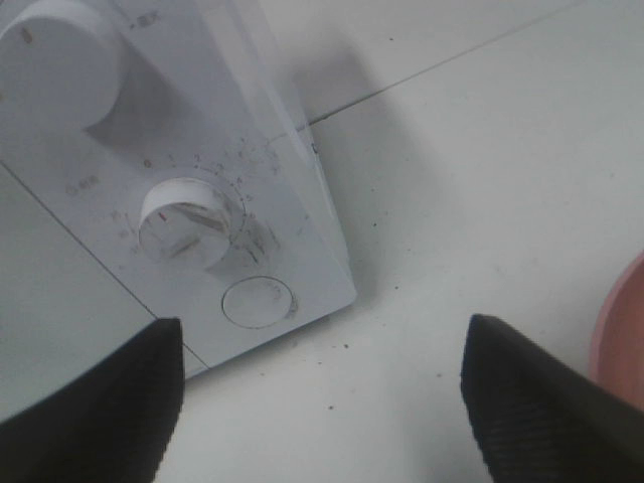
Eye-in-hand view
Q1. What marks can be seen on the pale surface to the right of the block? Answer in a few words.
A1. Small dark specks

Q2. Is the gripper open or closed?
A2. The gripper is open, with a gap between its two fingers.

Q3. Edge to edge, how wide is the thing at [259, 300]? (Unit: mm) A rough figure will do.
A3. roughly 35 mm

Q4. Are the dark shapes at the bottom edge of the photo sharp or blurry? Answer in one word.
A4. Blurry

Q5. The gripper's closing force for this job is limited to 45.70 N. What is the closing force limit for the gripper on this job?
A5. The closing force limit is 45.70 N.

